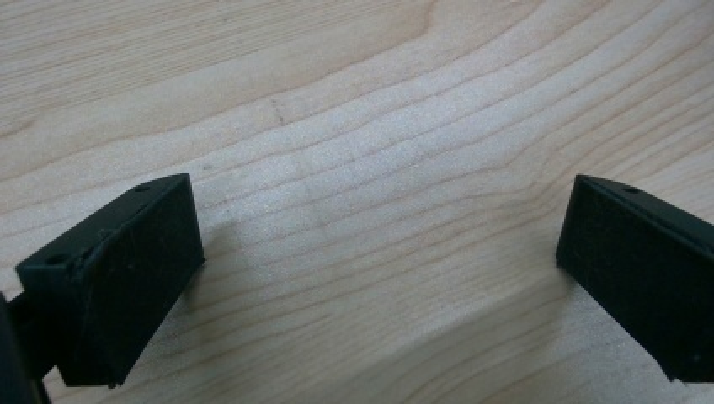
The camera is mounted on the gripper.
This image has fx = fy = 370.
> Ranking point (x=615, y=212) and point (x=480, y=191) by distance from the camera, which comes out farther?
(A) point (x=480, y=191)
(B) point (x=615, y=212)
A
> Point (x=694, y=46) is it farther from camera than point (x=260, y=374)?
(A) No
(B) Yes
B
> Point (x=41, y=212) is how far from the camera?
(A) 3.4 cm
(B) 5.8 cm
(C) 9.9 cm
C
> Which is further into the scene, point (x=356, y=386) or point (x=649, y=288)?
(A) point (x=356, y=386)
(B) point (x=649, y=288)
A
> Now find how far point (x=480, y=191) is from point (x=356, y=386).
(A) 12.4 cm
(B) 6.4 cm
B
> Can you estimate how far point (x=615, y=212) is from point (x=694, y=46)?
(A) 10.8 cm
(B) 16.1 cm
A
